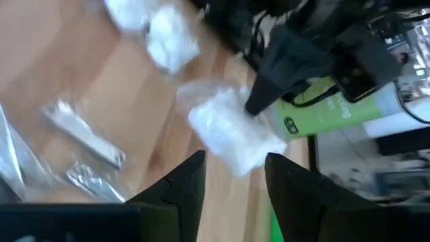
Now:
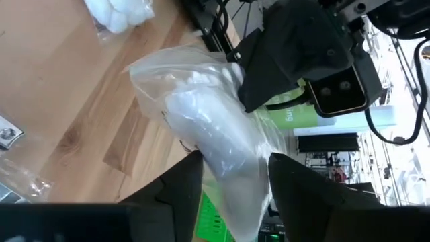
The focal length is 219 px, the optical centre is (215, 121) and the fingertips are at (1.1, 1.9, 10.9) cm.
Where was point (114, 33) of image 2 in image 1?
[173, 74]
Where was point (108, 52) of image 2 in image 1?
[171, 88]
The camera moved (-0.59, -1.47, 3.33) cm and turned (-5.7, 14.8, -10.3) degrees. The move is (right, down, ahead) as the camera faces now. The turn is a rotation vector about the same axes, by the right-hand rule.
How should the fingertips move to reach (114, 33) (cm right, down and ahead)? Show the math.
Match in image 1: (173, 74)
Lens distortion: small
Corrected for the turn = (173, 74) rotated by (5.7, -14.8, 10.3) degrees = (120, 32)
Shift in x = 120 − 114 = 6 px, too small to triangulate
Depth ≈ 23.9 cm
Right of the camera = (x − centre x) × depth ÷ focal length = (114 − 215) × 23.9 ÷ 219 = -11.0 cm
Down from the camera = (y − centre y) × depth ÷ focal length = (33 − 121) × 23.9 ÷ 219 = -9.6 cm
From the fingertips = (right, down, depth) − fingertips = (-11.0, -9.6, 23.9) − (1.1, 1.9, 10.9) = (-12.1, -11.5, 13.0) cm
Would the fingertips close on that exact spot? no
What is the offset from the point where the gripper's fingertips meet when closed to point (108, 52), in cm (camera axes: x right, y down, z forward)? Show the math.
Match in image 1: (171, 88)
Lens distortion: small
Corrected for the turn = (171, 88) rotated by (5.7, -14.8, 10.3) degrees = (116, 48)
Shift in x = 116 − 108 = 8 px, too small to triangulate
Depth ≈ 23.1 cm
Right of the camera = (x − centre x) × depth ÷ focal length = (108 − 215) × 23.1 ÷ 219 = -11.3 cm
Down from the camera = (y − centre y) × depth ÷ focal length = (52 − 121) × 23.1 ÷ 219 = -7.3 cm
From the fingertips = (right, down, depth) − fingertips = (-11.3, -7.3, 23.1) − (1.1, 1.9, 10.9) = (-12.4, -9.2, 12.2) cm
Would the fingertips close on that exact spot? no
